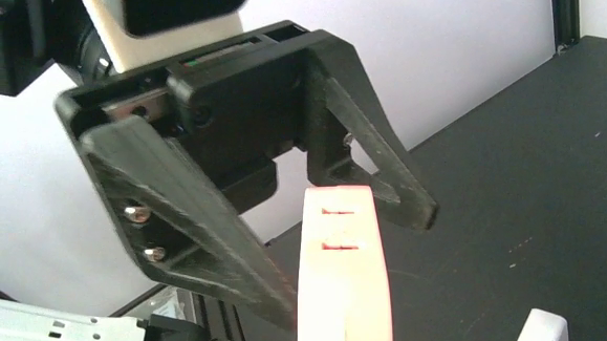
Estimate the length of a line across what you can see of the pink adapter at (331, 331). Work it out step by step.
Physical size ~ 1.7 cm
Endpoints: (298, 331), (392, 331)
Size in the image = 392 - 298 = 94 px
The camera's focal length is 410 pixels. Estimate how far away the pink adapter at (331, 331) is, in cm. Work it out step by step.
Distance from the camera = focal length * physical size / size in the image = 410 * 1.7 / 94 = 7.4 cm
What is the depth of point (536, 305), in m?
0.399
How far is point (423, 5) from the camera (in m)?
0.625
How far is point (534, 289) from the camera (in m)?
0.412
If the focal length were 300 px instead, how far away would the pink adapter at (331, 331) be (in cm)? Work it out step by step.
Distance from the camera = focal length * physical size / size in the image = 300 * 1.7 / 94 = 5.4 cm
